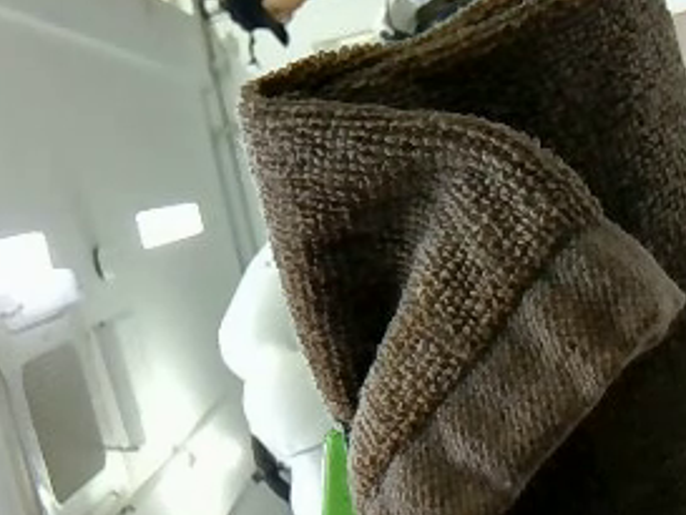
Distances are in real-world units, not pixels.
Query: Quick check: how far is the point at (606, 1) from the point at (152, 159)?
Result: 487 centimeters
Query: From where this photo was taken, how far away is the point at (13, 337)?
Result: 304 centimeters
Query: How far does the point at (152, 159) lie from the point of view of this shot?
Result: 485 centimeters
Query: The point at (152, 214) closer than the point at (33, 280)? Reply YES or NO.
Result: NO
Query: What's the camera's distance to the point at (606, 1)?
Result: 12 centimeters
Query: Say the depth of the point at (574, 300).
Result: 11 centimeters
